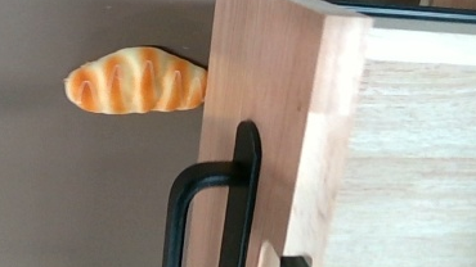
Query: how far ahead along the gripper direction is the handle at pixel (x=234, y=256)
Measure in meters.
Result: Approx. 0.052 m
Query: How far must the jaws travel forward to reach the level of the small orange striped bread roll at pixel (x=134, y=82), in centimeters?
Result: Approx. 28.4 cm
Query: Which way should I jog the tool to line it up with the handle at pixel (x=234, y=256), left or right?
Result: Right
